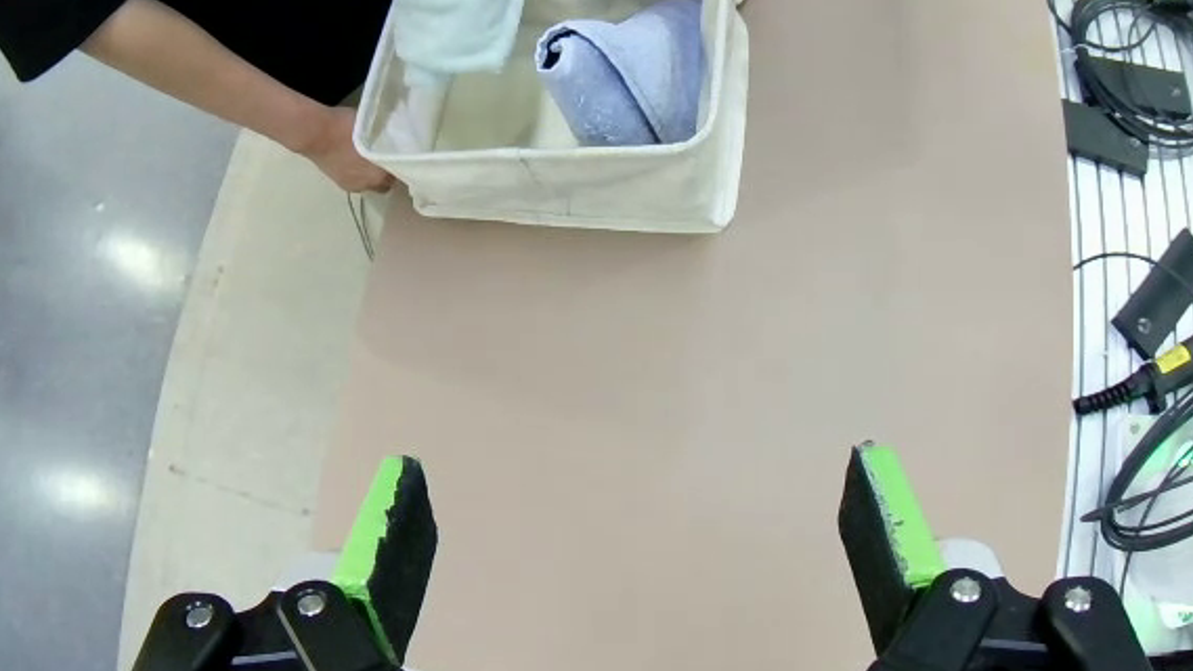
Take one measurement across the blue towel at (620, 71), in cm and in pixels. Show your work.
Actual span ≈ 8.4 cm
Endpoints: (618, 25), (625, 144)
Apparent span = sqrt((625 - 618)^2 + (144 - 25)^2) = 119 px
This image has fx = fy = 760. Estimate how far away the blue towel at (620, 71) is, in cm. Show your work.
Distance = focal length * actual span / apparent span = 760 * 8.4 / 119 = 53.6 cm
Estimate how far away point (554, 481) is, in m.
0.567
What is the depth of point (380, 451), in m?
0.595
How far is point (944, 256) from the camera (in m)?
0.571
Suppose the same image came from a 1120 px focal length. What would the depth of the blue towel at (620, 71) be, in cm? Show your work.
Distance = focal length * actual span / apparent span = 1120 * 8.4 / 119 = 79.1 cm
